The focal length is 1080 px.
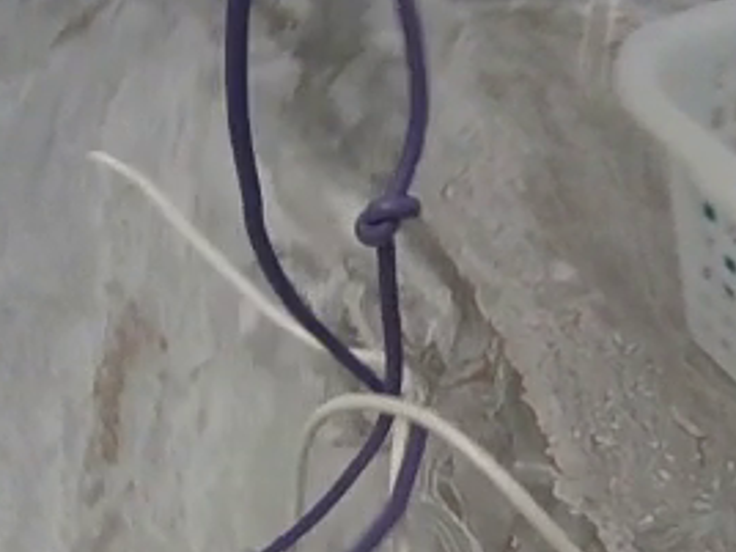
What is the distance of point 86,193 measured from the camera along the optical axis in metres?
0.435

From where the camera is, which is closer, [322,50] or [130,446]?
[130,446]

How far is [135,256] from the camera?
1.338ft

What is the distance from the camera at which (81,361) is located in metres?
0.368

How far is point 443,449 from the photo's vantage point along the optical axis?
1.109ft

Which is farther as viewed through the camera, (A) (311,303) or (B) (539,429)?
(A) (311,303)

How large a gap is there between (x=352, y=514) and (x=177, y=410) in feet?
0.231

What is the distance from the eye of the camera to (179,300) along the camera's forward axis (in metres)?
0.390

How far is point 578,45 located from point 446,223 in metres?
0.154

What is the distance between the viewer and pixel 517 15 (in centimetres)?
54.3

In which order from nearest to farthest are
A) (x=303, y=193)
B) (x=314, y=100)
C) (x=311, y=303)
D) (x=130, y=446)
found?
(x=130, y=446), (x=311, y=303), (x=303, y=193), (x=314, y=100)

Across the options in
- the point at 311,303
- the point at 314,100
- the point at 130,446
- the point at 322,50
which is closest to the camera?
the point at 130,446

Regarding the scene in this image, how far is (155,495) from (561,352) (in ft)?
0.467

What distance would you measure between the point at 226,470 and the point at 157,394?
0.132 feet

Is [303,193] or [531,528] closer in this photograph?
[531,528]

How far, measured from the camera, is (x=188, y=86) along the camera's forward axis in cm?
49.2

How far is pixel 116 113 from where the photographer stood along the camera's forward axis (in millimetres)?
475

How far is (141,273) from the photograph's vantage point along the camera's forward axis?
0.401 meters

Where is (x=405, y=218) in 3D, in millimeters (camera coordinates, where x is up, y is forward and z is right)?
(22, 423, 15)

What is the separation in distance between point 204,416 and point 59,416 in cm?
4.5

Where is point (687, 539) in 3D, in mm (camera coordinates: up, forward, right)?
(-79, 309, 96)

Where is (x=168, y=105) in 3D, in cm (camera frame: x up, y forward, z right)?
(7.0, 48.1, -8.2)

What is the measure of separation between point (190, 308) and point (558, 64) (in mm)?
224
